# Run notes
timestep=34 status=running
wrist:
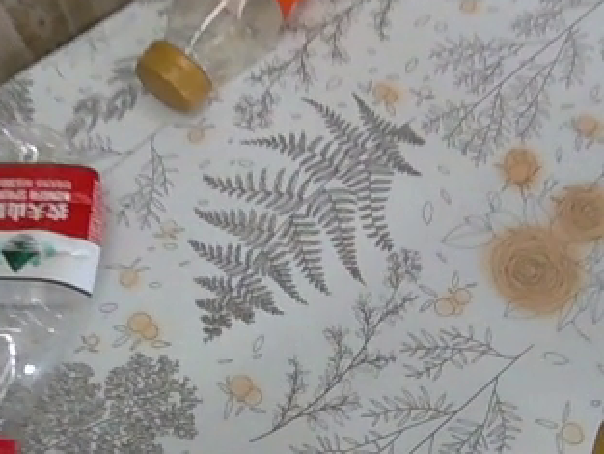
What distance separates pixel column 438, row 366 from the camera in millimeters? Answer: 364 millimetres
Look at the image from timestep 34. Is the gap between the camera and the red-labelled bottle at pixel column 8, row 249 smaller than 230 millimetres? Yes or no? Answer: No
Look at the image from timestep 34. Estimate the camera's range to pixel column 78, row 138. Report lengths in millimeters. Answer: 413 millimetres
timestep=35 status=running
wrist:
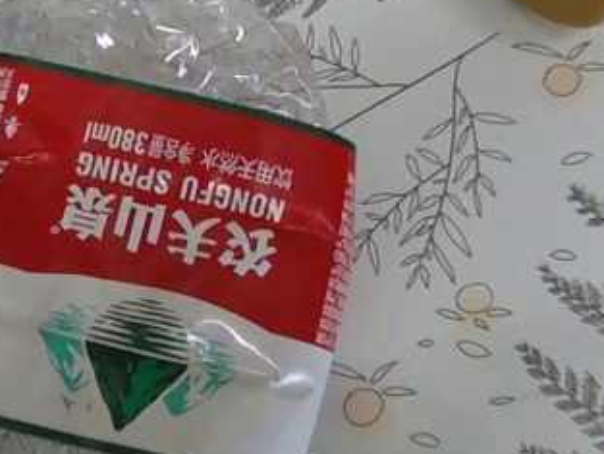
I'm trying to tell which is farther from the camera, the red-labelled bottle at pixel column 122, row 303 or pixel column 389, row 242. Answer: Pixel column 389, row 242
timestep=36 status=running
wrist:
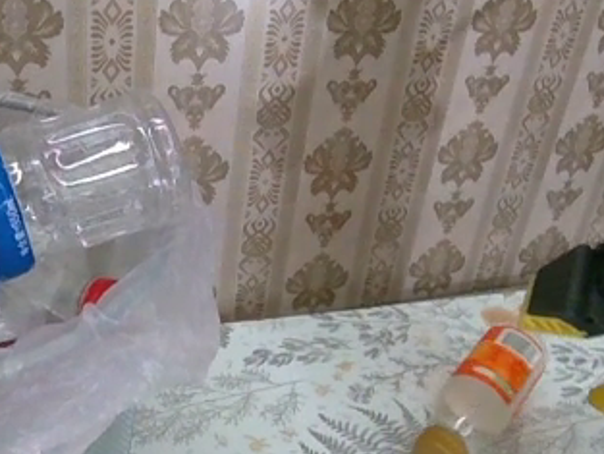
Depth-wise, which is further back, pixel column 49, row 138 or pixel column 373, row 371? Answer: Pixel column 373, row 371
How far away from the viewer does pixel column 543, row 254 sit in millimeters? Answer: 890 millimetres
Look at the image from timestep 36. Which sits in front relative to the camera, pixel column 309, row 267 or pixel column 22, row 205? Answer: Pixel column 22, row 205
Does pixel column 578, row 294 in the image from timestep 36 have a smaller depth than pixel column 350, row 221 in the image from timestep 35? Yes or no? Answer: No
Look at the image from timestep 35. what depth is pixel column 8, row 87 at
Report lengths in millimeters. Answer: 132 millimetres
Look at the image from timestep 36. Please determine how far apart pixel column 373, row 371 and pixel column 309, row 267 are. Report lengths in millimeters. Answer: 121 millimetres
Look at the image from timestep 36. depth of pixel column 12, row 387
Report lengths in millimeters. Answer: 264 millimetres
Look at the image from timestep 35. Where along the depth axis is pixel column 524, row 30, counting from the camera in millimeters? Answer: 184 millimetres
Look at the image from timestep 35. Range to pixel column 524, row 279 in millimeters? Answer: 173 millimetres
